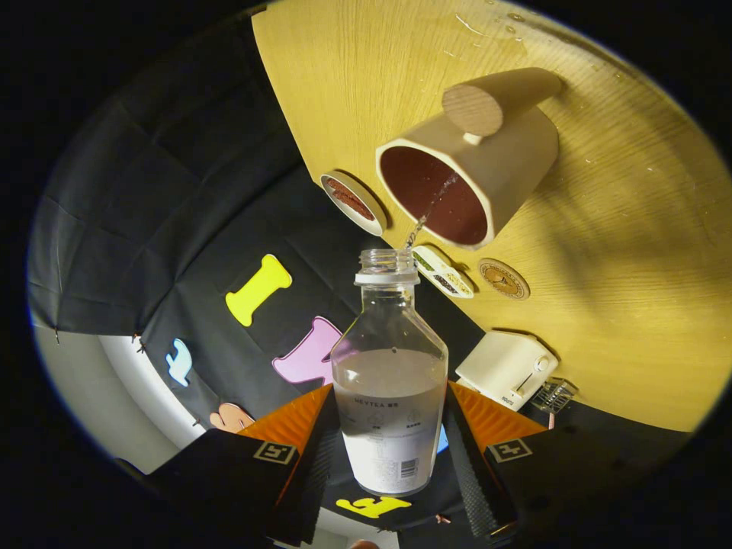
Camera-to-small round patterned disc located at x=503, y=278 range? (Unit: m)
about 0.345 metres
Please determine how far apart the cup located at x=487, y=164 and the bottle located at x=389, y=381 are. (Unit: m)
about 0.113 metres
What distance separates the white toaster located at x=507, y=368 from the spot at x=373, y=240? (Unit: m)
about 0.605 metres
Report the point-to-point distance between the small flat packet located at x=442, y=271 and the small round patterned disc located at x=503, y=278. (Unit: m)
about 0.192 metres
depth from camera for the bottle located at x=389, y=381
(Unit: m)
about 0.099 metres
